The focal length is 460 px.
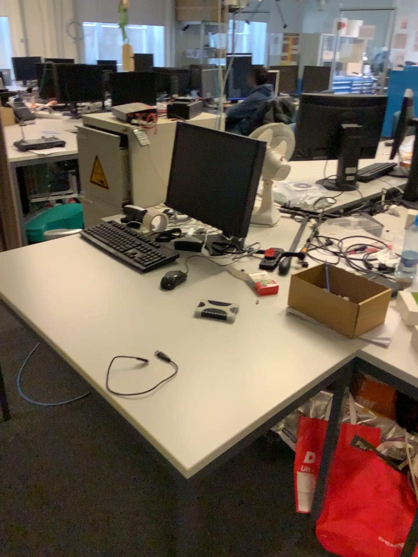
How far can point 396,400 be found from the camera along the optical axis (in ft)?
5.71

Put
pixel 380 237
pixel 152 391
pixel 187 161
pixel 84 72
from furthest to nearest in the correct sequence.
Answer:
pixel 84 72 > pixel 380 237 > pixel 187 161 > pixel 152 391

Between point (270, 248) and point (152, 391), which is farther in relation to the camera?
point (270, 248)

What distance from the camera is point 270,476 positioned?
1.71 m

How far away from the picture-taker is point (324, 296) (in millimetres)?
1294

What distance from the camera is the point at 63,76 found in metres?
4.60

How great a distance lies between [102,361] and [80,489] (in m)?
0.77

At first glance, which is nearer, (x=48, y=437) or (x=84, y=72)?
(x=48, y=437)

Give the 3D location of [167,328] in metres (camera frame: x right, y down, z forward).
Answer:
(-0.11, 0.16, 1.29)

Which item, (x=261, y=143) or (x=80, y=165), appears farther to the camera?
(x=80, y=165)

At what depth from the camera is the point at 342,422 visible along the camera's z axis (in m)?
1.81

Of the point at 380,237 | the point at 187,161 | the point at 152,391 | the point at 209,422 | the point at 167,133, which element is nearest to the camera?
the point at 209,422

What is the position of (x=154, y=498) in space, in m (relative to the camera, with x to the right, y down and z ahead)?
(-0.19, 0.80, 1.63)

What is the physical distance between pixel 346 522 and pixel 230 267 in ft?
3.01

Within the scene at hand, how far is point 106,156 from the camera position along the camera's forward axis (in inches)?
83.2

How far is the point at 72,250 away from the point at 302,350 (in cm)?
96

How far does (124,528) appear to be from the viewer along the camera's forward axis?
1522mm

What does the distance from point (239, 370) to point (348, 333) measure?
36 cm

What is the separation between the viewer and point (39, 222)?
3461 mm

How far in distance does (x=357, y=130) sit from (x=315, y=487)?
189 centimetres

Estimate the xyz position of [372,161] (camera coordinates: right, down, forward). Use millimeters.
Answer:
(1092, -741, 3064)

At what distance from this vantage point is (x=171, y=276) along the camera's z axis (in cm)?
156

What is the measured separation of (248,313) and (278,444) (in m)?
0.71
